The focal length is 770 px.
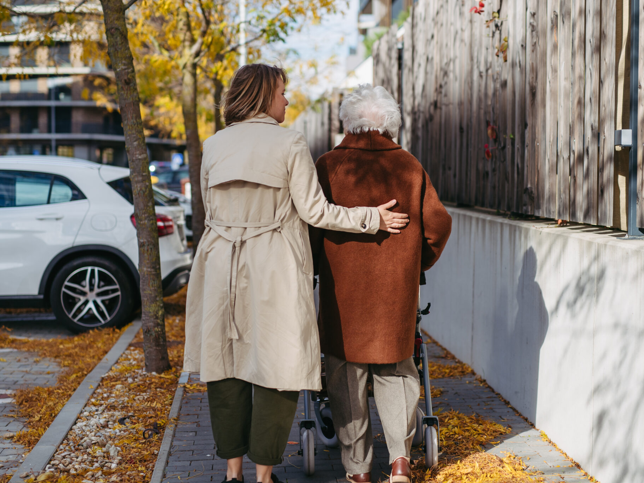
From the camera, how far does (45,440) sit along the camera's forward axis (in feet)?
15.1

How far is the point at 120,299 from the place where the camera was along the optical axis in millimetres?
7990

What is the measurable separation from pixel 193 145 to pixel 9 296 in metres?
4.47

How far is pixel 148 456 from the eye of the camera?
4463 millimetres

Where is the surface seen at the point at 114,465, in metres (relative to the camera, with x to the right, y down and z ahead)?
(-1.14, 1.23, 4.31)

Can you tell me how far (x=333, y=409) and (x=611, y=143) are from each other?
6.50 ft

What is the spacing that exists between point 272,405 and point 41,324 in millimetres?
5782

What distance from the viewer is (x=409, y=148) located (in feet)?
31.6

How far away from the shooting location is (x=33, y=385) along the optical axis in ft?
19.8

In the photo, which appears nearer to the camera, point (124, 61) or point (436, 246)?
point (436, 246)

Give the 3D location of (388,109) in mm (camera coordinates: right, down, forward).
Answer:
(338, -674, 3916)

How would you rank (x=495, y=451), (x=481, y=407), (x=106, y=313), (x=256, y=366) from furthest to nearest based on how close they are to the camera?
(x=106, y=313) → (x=481, y=407) → (x=495, y=451) → (x=256, y=366)

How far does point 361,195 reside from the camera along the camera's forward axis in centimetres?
387

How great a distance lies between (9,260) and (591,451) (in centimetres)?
605

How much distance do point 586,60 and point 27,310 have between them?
24.2 feet

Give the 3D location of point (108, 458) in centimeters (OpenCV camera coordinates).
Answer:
(-120, 122, 443)

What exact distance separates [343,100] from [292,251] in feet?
2.86

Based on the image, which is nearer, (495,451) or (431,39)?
(495,451)

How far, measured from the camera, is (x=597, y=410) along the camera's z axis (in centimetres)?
381

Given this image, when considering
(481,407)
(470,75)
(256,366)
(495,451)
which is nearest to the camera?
(256,366)

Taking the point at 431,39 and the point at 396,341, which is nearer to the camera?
the point at 396,341

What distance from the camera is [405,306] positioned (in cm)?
390

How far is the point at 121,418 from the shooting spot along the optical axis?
5.10 metres
